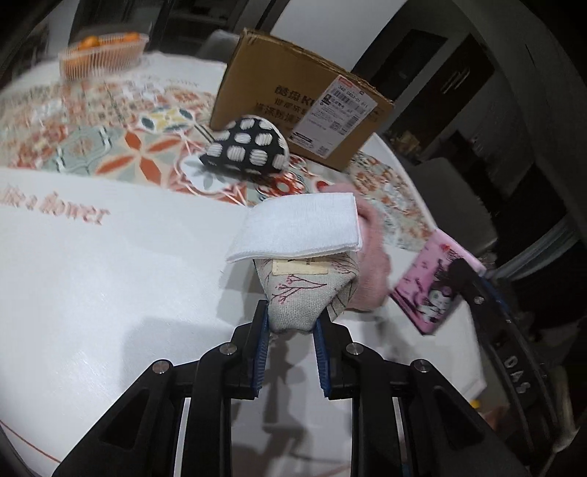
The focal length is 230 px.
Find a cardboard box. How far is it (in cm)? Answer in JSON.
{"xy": [276, 80], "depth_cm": 22.0}
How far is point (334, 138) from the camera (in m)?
0.304
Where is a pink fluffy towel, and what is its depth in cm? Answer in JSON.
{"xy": [371, 292], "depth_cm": 18.2}
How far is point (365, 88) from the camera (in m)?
0.231
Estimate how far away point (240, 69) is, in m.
0.201
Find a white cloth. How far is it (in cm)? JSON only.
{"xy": [302, 226], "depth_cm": 12.1}
